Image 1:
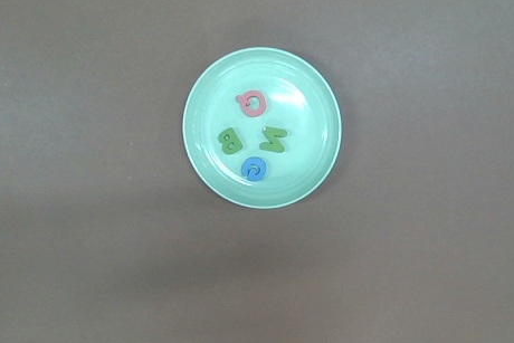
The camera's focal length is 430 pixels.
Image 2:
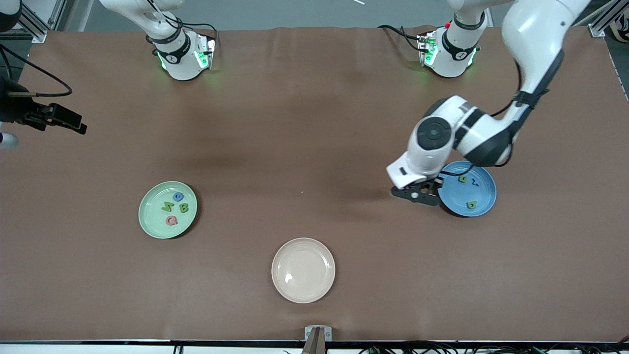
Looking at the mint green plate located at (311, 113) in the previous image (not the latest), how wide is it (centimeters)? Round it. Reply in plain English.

The width across the mint green plate located at (311, 113) in the previous image (not the latest) works out to 20 centimetres.

